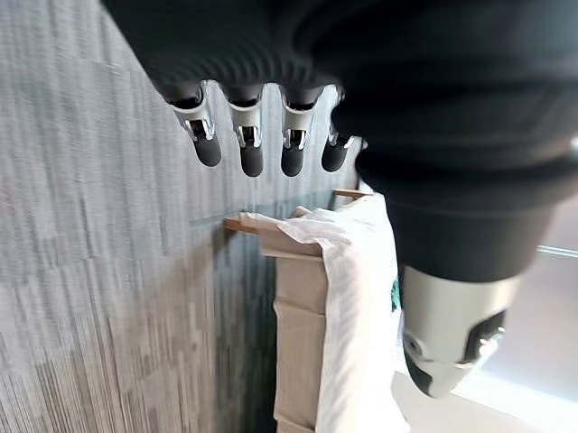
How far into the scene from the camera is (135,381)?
2.765 feet

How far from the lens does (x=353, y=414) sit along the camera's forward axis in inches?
38.05

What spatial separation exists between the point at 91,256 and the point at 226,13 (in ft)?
2.547

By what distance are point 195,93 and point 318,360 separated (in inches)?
39.06

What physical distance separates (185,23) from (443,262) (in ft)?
0.282

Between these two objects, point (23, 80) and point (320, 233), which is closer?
point (23, 80)

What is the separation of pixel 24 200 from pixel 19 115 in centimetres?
16.0

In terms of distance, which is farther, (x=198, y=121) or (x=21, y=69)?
(x=21, y=69)

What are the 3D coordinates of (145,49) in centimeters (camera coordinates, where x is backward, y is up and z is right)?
(-7.4, 4.9, -3.9)

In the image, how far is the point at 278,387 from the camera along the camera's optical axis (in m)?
1.067

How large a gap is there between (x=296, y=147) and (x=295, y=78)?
0.267 ft

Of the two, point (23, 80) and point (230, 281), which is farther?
point (230, 281)

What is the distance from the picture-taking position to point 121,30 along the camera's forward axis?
71mm

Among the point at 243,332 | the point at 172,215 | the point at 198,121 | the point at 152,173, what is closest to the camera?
the point at 198,121

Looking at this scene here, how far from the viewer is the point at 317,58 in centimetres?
6.7

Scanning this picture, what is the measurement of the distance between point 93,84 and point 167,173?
0.844 ft

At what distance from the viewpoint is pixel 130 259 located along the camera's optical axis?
0.756 meters

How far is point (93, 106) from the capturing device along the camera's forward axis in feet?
2.011

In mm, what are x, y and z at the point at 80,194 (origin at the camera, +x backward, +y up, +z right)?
(-627, 87, -476)

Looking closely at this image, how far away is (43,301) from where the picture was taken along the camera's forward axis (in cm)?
60.8

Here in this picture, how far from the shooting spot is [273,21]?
2.42 inches

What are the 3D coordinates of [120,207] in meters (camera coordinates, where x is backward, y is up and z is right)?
(-0.707, 0.064, -0.437)

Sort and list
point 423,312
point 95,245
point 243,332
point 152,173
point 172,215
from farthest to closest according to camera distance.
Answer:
point 243,332 > point 172,215 > point 152,173 > point 95,245 > point 423,312
